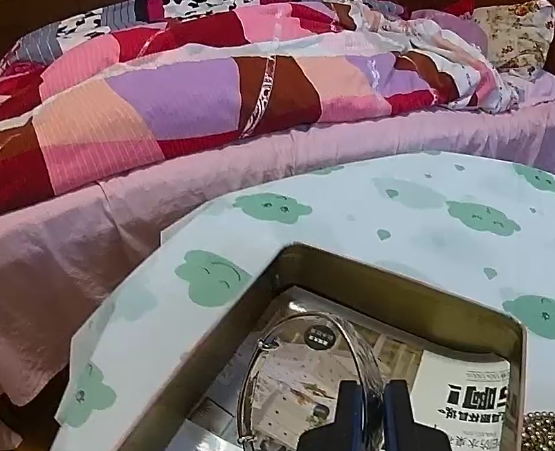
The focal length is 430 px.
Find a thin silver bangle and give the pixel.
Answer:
(252, 380)

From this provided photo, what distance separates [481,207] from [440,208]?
0.04 meters

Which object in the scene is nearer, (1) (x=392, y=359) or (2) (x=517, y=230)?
(1) (x=392, y=359)

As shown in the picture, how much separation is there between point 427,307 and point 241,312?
10.7 centimetres

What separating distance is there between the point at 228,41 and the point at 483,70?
732 mm

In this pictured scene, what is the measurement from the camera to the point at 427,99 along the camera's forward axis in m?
1.05

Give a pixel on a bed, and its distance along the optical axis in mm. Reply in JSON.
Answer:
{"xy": [224, 110], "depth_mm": 798}

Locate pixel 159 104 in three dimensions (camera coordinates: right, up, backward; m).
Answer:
(-0.224, 0.224, -0.750)

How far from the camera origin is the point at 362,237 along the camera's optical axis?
0.34 m

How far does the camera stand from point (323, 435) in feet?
0.30

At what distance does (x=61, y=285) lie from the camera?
0.68 meters

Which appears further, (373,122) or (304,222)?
(373,122)

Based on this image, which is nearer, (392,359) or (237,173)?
(392,359)

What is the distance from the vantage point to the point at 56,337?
708 mm

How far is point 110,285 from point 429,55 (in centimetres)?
108.1

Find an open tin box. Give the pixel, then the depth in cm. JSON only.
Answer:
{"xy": [516, 359], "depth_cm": 19.4}

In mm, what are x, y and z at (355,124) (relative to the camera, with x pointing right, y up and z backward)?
(168, 230, -935)

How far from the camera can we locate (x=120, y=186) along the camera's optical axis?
0.70 meters

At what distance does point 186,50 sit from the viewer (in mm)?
940

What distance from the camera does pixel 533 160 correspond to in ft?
3.85
